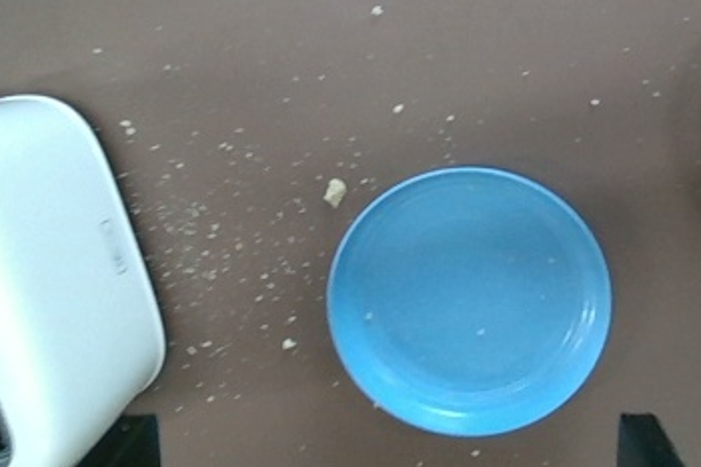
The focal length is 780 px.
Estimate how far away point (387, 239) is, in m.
0.549
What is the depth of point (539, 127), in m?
0.543
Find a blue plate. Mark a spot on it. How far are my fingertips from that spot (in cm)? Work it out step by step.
Where the fingertips would meet: at (392, 430), depth ~ 16.4 cm
Blue plate: at (467, 283), depth ~ 55.7 cm
Forward = object depth - fingertip depth = 55.7 - 16.4 = 39.3 cm
Right of the fingertips ~ 2.9 cm
Down from the fingertips ~ 4.3 cm
Straight-line distance = sqrt(forward**2 + right**2 + down**2) = sqrt(39.3**2 + 2.9**2 + 4.3**2) = 39.6 cm
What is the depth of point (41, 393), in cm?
42.0
